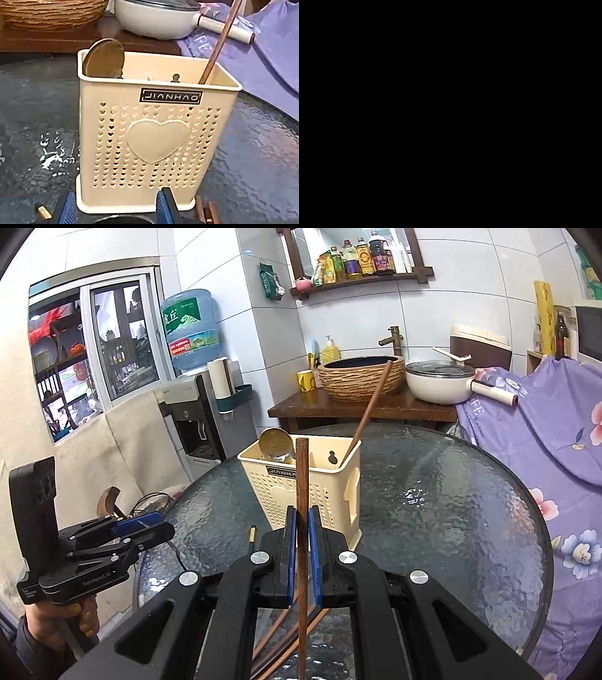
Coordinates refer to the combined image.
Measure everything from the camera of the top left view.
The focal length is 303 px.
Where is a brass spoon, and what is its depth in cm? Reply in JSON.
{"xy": [103, 66], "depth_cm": 27.8}
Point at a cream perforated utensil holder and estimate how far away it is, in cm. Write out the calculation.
Pixel: (157, 142)
Endpoints: (80, 131), (221, 133)
Apparent size = √((221 - 80)² + (133 - 131)²) = 141 px
Real size ≈ 13.0 cm
Distance = focal length × real size / apparent size = 303 × 13.0 / 141 = 27.9 cm
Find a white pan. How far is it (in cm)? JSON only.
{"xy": [157, 14], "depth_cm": 83.7}
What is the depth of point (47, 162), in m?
0.38
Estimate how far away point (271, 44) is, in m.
0.88
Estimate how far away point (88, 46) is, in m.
0.84
